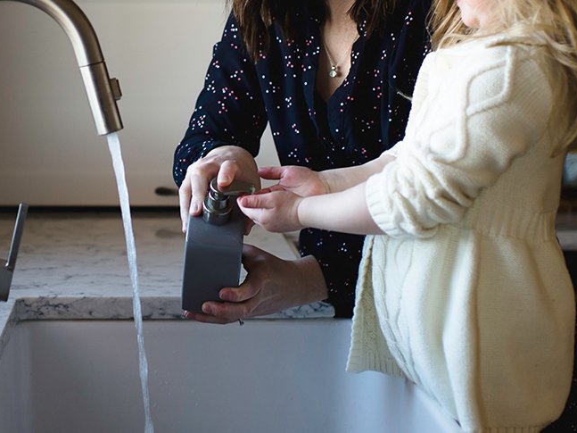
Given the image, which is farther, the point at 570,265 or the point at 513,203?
the point at 570,265

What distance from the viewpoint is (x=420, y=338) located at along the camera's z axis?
3.10 ft

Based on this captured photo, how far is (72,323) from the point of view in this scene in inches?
48.3

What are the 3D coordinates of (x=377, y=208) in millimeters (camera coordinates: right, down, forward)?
(84, -8, 881)

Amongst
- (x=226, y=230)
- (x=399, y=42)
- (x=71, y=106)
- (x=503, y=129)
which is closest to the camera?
(x=503, y=129)

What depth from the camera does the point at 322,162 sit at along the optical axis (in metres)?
1.26

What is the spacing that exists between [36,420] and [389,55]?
66 cm

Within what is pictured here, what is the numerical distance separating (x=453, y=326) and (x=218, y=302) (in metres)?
0.28

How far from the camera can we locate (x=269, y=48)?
127 cm

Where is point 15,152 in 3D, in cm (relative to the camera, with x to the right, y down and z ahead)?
(-53, -13, 180)

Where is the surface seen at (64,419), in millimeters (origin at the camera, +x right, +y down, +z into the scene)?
(-300, 271, 1240)

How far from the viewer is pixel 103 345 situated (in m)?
1.24

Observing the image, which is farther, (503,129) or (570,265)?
(570,265)

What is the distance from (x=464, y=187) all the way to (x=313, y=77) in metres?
0.42

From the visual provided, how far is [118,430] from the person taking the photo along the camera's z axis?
49.7 inches

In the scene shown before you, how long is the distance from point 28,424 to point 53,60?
2.69 ft

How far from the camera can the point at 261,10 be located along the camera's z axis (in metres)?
1.25

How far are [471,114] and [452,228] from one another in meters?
0.14

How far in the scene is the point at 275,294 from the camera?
1.16 metres

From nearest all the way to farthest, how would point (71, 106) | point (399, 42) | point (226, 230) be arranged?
point (226, 230) → point (399, 42) → point (71, 106)

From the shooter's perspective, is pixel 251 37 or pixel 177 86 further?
pixel 177 86

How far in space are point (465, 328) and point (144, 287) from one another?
529mm

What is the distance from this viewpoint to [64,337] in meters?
1.23
